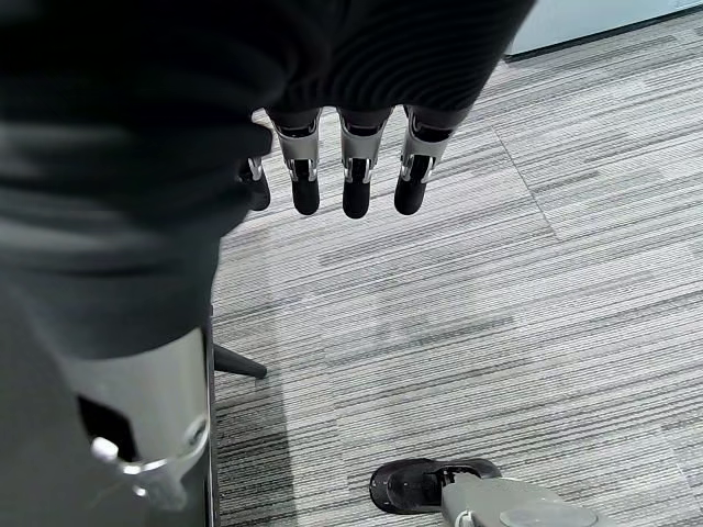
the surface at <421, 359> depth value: 0.584 m.
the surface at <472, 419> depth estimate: 0.535 m.
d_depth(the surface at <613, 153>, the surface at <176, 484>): 0.552 m.
